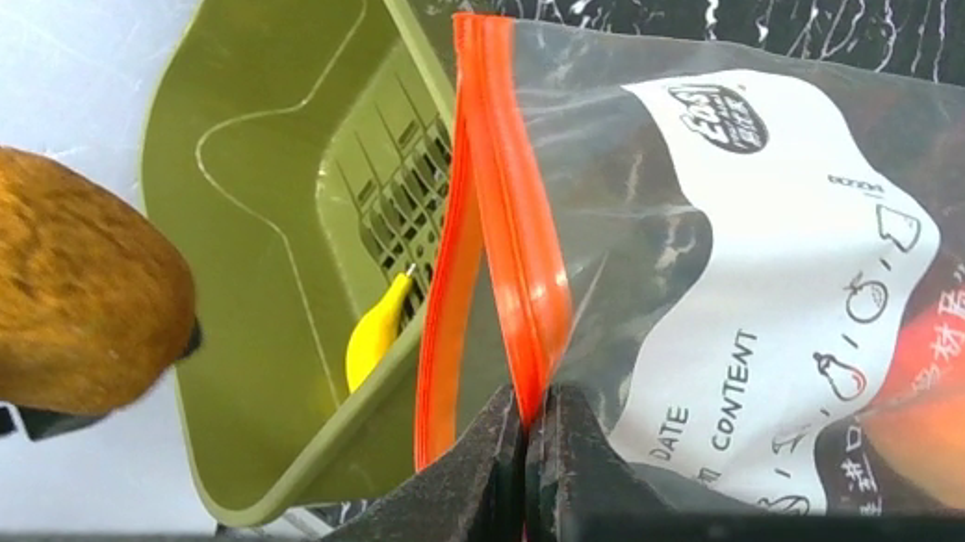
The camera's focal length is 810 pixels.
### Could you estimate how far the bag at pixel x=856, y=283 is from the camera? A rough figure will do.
Roughly 17 cm

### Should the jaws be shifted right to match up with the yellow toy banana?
No

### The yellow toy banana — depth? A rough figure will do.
Roughly 57 cm

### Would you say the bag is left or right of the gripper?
Right

